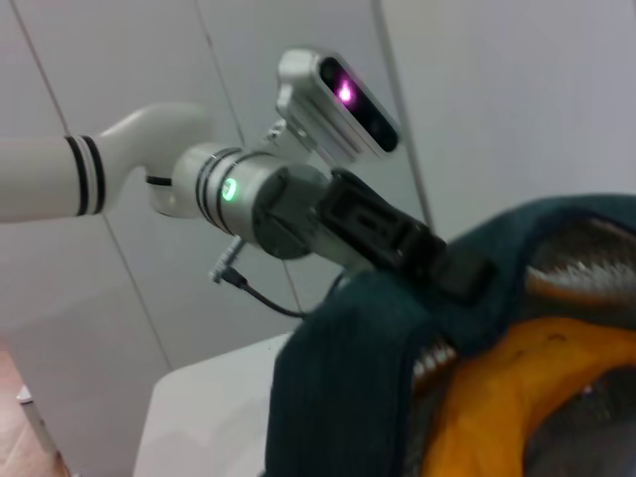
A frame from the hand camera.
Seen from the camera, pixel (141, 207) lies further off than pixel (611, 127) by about 31.6 inches.
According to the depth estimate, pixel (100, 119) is 54.5 inches from the camera.
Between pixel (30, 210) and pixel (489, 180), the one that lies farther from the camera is pixel (489, 180).
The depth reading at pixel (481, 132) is 37.6 inches.
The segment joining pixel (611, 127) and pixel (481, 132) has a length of 12.6 inches.
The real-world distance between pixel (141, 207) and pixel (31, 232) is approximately 10.7 inches.
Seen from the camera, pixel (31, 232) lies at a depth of 57.3 inches.
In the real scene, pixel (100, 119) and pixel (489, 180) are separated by 35.2 inches, point to point.
